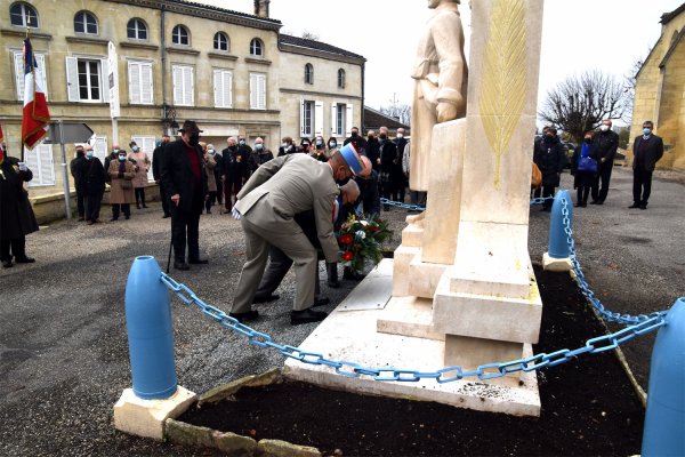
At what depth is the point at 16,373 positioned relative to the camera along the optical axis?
13.6ft

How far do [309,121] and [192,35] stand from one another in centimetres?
957

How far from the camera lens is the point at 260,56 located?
101 ft

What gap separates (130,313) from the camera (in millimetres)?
3127

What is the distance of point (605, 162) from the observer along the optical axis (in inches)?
489

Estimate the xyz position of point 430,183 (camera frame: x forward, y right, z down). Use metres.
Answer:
(4.36, 0.76, -0.39)

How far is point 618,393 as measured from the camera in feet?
11.5

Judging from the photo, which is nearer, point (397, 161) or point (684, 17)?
point (397, 161)

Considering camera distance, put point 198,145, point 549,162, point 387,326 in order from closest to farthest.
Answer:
1. point 387,326
2. point 198,145
3. point 549,162

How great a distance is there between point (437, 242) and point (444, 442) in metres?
1.86

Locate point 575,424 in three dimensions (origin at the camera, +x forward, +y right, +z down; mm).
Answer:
(3154, 1459, 1224)

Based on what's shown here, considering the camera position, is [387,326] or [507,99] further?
[387,326]

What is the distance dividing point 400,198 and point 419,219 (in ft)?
28.9

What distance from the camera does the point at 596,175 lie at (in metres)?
12.9

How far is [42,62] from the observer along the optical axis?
23328mm

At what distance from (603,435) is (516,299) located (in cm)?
93

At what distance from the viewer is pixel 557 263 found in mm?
6727

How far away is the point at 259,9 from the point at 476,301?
3223 centimetres

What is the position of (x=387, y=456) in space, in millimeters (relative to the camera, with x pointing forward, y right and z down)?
(2873, 257, 1297)

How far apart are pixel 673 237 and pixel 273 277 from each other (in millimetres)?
7823

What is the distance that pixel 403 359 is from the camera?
3.79 metres

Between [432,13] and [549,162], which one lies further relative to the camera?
[549,162]

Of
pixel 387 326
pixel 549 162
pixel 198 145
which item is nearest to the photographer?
pixel 387 326
